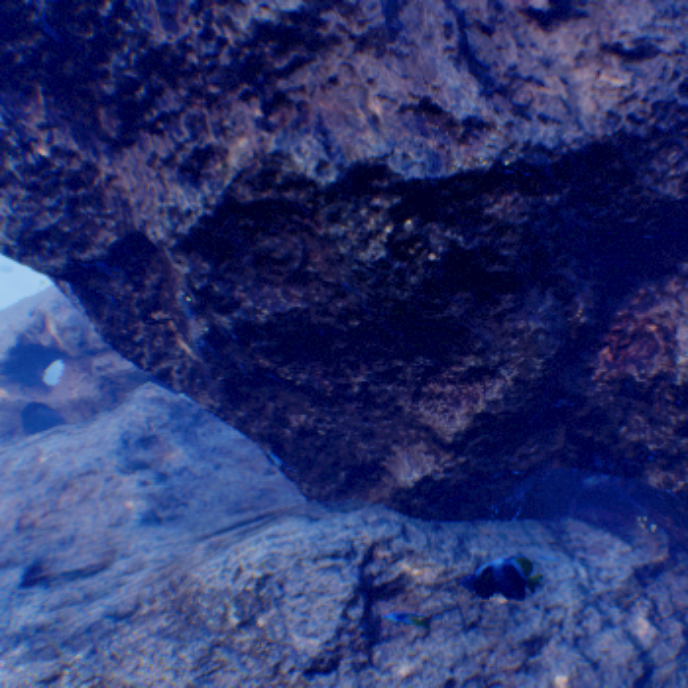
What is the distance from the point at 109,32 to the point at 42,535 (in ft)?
12.7

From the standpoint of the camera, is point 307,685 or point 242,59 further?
point 307,685

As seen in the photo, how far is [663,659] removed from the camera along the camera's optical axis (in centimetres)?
439

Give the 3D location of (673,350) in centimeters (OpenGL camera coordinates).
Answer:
(206, -4, -366)

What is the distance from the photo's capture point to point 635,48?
3232mm

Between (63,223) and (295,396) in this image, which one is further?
(295,396)

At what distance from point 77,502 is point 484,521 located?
11.1 feet

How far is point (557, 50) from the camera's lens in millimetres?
3317

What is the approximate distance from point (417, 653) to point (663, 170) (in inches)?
132

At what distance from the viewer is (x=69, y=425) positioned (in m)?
6.73

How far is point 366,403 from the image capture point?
4161 mm

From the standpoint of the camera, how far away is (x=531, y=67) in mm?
3319

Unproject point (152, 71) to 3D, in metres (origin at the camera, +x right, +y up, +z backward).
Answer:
(-0.93, 1.36, -3.40)

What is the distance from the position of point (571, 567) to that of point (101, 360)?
5.01 meters

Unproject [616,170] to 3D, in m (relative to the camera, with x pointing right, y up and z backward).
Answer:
(1.49, 0.94, -3.27)

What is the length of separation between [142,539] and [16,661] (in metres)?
1.05

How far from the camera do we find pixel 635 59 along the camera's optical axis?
3.22 m

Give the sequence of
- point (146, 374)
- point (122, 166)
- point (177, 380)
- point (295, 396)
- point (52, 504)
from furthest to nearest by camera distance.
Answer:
point (146, 374)
point (52, 504)
point (177, 380)
point (295, 396)
point (122, 166)

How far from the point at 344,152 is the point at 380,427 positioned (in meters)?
1.88

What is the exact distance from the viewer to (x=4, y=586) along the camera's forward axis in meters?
4.77

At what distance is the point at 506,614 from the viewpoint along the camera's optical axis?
4.30 m

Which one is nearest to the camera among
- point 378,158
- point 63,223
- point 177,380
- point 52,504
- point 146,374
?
point 378,158
